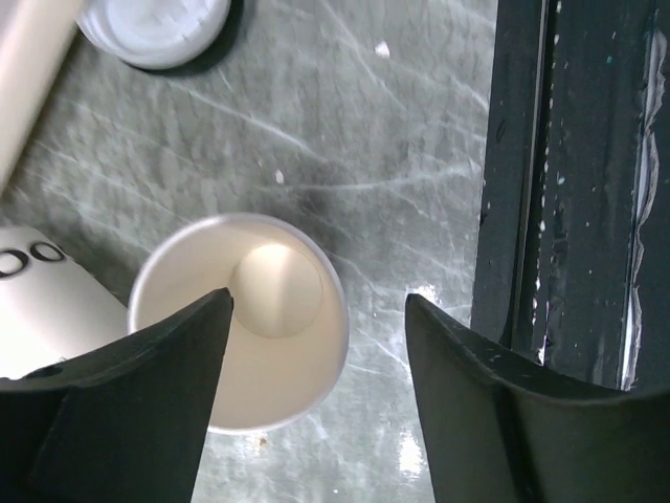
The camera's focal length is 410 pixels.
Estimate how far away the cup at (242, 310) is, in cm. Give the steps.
Real size ≈ 8.7 cm
Endpoints: (176, 232), (319, 401)
Size in the image = √((319 - 176)² + (401 - 232)²) = 221 px
Distance = focal length · real size / size in the image = 410 · 8.7 / 221 = 16.1 cm
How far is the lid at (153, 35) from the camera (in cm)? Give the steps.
Real size ≈ 7.4 cm
Endpoints: (85, 35), (217, 35)
Size in the image = 217 - 85 = 132 px
Distance = focal length · real size / size in the image = 410 · 7.4 / 132 = 23.0 cm
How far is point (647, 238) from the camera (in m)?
0.266
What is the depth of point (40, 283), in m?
0.213
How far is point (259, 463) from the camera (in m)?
0.276
